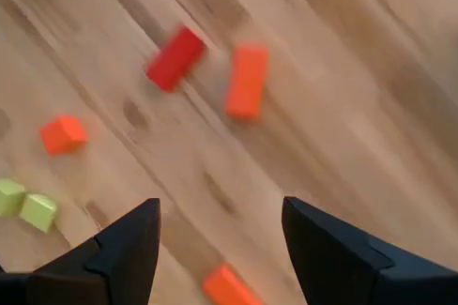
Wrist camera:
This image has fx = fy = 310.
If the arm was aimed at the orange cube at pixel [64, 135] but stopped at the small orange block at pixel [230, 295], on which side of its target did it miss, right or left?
right

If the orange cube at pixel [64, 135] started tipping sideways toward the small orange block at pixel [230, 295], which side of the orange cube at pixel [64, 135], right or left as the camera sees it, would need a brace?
right

